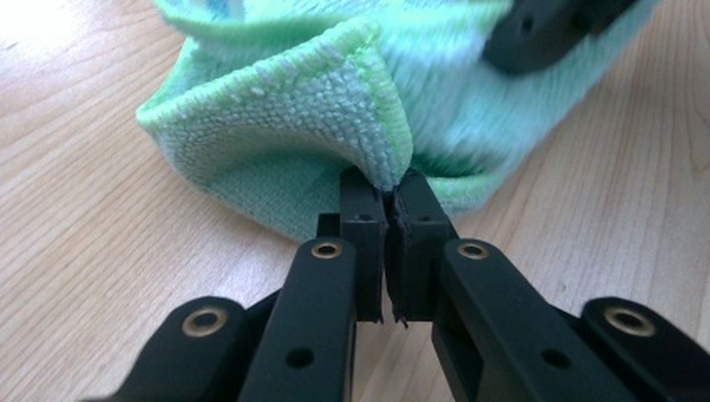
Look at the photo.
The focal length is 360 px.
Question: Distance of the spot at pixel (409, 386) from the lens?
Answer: 106 mm

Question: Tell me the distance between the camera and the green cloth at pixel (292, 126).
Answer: 72 mm

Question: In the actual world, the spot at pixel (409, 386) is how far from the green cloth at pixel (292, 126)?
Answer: 82 mm

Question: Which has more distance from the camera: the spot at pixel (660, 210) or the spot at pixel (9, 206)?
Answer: the spot at pixel (660, 210)

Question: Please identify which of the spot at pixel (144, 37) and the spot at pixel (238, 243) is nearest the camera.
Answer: the spot at pixel (238, 243)

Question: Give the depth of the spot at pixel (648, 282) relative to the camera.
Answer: 126 mm

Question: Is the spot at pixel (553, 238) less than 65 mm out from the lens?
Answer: no

